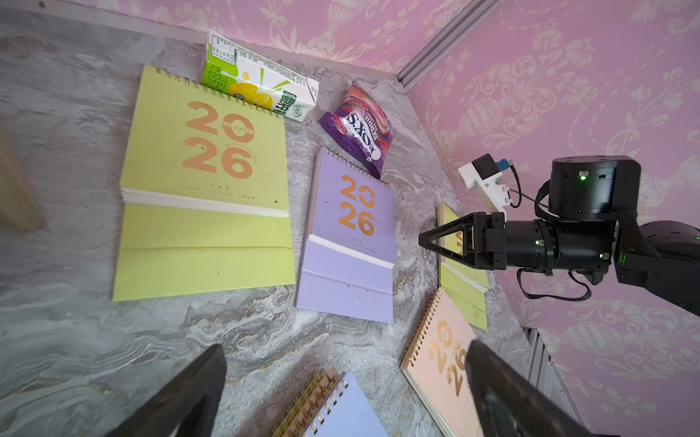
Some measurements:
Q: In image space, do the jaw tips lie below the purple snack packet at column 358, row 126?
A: yes
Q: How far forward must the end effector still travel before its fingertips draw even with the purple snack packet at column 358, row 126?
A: about 13.8 in
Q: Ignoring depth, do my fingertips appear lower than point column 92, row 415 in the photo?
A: no
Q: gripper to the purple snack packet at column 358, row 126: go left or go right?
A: right
